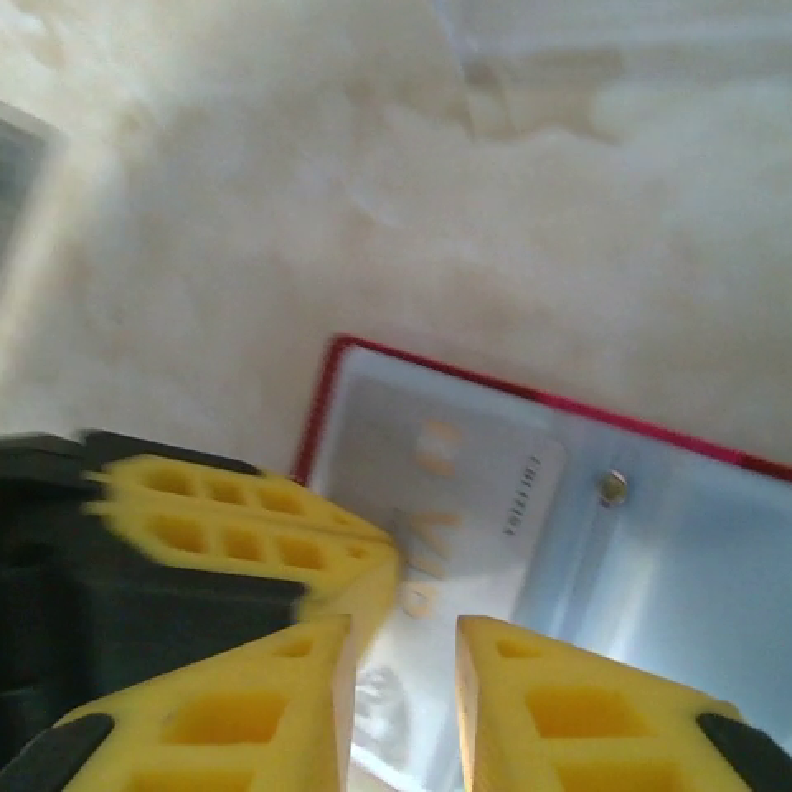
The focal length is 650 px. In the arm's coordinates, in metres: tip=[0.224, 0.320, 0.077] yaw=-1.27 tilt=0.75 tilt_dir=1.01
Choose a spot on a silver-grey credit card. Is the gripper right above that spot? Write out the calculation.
Silver-grey credit card: pixel (494, 471)
Going straight down, the gripper lands at: (545, 581)
Offset right in the picture ≈ -0.011 m
Offset up in the picture ≈ 0.024 m
Picture right, in the arm's axes = (cos(yaw), sin(yaw)) = (cos(-1.27), sin(-1.27)) = (0.296, -0.955)
Picture up, in the arm's axes = (-sin(yaw), cos(yaw)) = (0.955, 0.296)
Move = offset right × picture right + offset up × picture up = -0.011 × (0.296, -0.955) + 0.024 × (0.955, 0.296) = (0.020, 0.018) m
New position = tip + move = (0.224, 0.320) + (0.020, 0.018) = (0.244, 0.338) m
Distance to move = √(0.020² + 0.018²) = 0.027 m
Lined up (within 0.02 m)? 0.027 ≥ 0.02, so no
